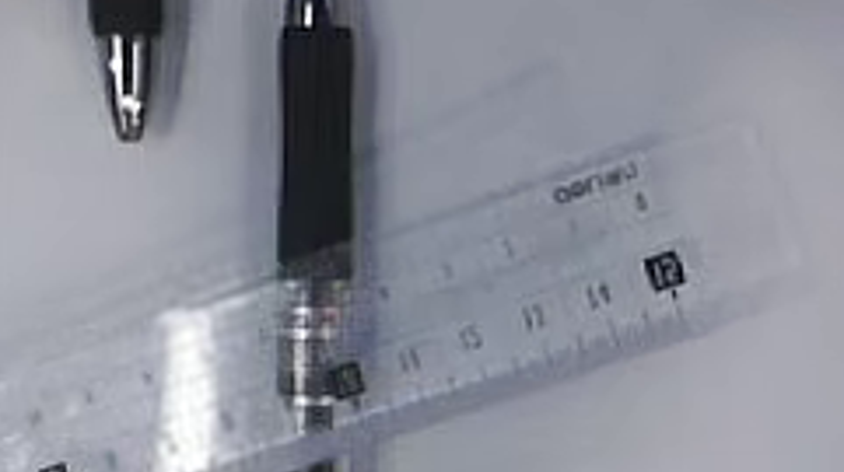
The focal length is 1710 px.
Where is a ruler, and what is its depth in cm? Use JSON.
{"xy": [656, 239], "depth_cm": 24.3}
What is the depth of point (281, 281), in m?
0.262
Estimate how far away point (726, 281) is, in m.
0.262
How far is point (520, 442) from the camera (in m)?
0.268
